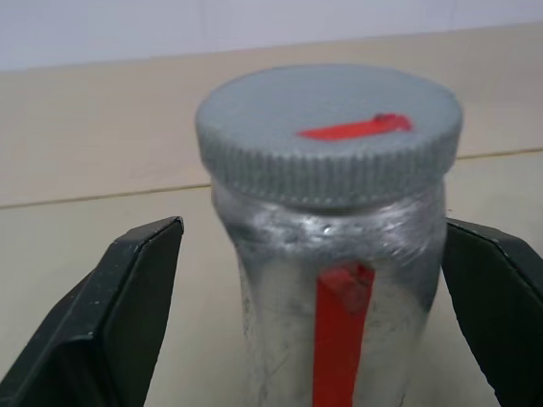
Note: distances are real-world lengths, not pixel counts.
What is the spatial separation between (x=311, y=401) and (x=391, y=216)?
0.04 metres

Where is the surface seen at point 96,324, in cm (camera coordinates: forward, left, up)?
(5.8, 2.7, -1.9)

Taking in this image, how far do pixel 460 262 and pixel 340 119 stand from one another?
0.05 metres

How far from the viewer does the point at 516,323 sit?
67mm

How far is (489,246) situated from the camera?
73 millimetres

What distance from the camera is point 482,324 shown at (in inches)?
2.98

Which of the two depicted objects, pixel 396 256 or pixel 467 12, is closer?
pixel 396 256

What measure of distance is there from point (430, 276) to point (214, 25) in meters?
0.53

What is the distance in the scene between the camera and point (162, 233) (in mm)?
83

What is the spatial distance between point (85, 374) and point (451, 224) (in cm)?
7.7

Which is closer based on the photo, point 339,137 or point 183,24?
point 339,137

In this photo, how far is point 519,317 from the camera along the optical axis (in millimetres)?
67

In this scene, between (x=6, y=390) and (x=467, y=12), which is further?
(x=467, y=12)

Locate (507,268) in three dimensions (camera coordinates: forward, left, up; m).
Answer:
(0.069, -0.044, -0.012)

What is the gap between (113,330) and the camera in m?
0.06

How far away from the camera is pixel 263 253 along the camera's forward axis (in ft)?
0.20

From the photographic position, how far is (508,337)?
2.70 inches

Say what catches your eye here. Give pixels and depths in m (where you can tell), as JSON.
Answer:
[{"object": "grey ribbed lid", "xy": [330, 130], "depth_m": 0.059}, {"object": "silvery jar", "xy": [335, 294]}]
